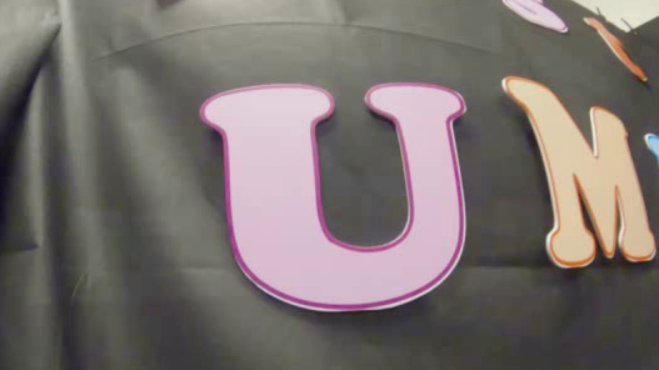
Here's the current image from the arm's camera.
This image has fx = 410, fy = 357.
Operator: Camera distance of pixel (260, 339)? [mm] Tell me briefly.
Robot: About 391 millimeters from the camera.
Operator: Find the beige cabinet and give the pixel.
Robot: I don't see a beige cabinet.
